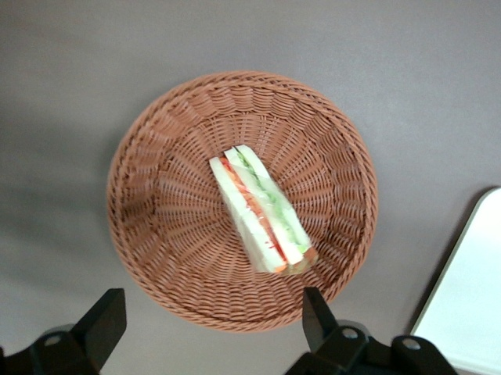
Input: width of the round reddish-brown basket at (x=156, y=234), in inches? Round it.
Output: approx. 11 inches
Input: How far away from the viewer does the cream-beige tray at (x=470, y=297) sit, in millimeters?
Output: approx. 422 millimeters
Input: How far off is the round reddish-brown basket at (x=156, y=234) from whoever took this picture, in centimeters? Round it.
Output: approx. 37 centimeters
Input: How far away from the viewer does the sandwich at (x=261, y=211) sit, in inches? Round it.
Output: approx. 11 inches
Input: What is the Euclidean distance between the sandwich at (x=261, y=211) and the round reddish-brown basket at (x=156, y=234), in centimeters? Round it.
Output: approx. 16 centimeters
